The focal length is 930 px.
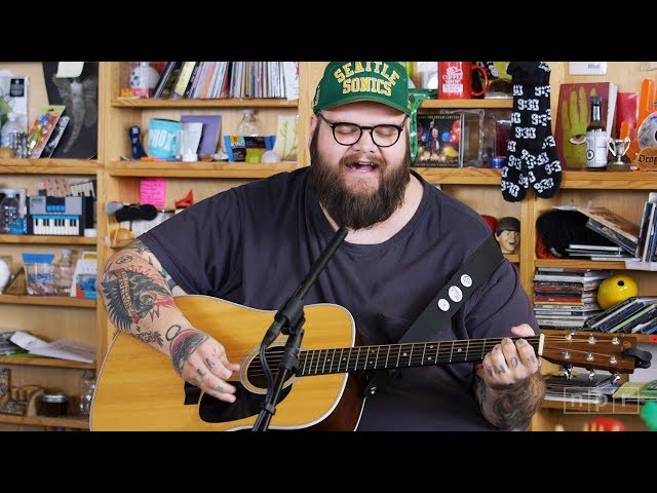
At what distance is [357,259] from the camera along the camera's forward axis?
2.15 metres

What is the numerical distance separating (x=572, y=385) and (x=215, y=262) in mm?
1726

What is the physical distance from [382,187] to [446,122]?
5.57ft

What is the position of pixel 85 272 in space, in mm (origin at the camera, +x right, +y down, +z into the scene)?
(-1113, 120, 4242)

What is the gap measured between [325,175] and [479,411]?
64 cm

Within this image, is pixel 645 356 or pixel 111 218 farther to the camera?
pixel 111 218

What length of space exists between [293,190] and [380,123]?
1.22ft

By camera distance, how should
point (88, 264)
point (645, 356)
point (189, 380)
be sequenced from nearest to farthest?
point (645, 356) < point (189, 380) < point (88, 264)

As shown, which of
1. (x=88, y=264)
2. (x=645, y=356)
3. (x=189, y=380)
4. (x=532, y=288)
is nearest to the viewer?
(x=645, y=356)

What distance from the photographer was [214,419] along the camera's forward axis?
2.04m

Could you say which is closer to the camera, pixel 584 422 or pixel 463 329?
pixel 463 329

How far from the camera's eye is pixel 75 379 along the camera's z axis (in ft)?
14.7

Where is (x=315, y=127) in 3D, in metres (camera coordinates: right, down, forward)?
(-0.03, -0.28, 2.21)

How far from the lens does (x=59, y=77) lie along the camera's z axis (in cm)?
434

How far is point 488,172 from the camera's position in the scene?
3.61m

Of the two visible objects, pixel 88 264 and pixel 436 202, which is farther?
pixel 88 264

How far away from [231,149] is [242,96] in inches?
9.1

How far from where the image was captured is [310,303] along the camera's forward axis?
2.15 m

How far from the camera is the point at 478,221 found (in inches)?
86.7

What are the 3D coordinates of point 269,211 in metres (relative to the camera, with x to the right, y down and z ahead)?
(-0.15, -0.09, 2.32)

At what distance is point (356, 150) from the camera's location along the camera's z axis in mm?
2100

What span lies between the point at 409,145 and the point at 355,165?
0.46ft

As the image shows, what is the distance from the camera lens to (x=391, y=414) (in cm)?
206
